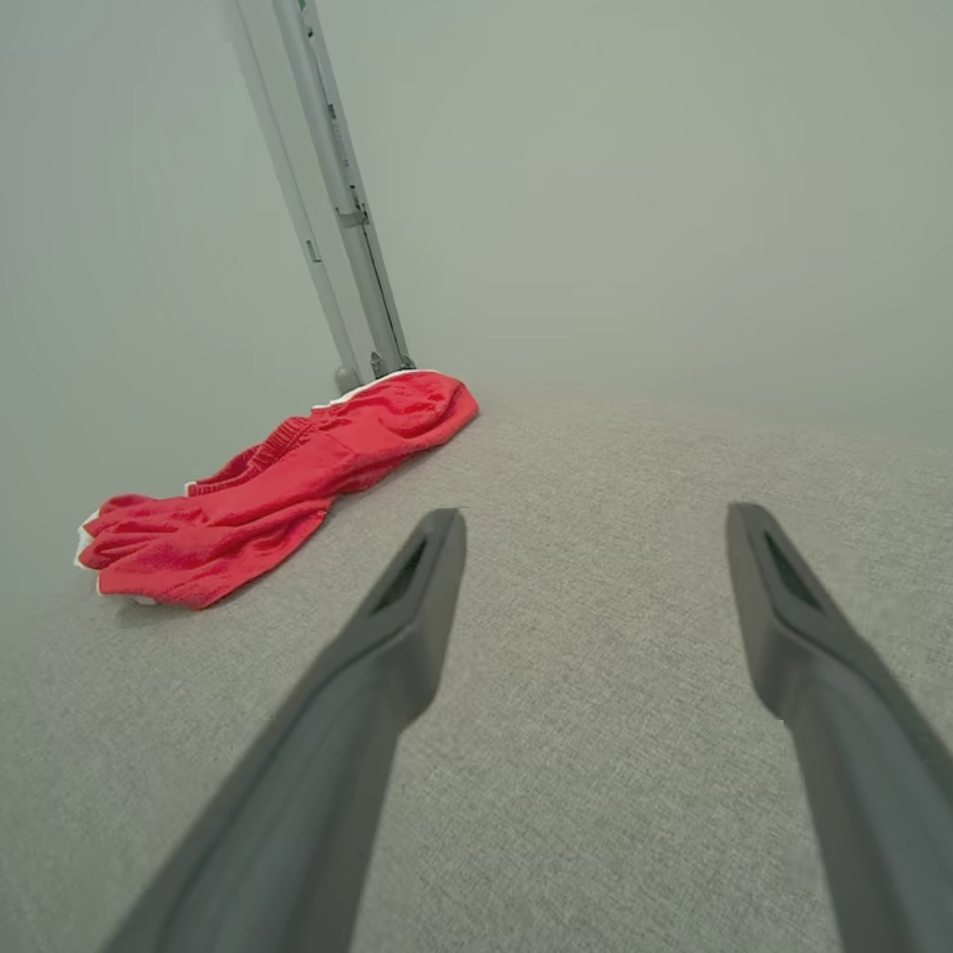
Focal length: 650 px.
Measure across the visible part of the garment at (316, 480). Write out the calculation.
Actual size ≈ 28.8 cm
Endpoints: (99, 579), (476, 409)
Apparent size = sqrt((476 - 99)^2 + (579 - 409)^2) = 414 px
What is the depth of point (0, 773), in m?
0.318
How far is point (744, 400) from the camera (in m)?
0.847
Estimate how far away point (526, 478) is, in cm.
44.2
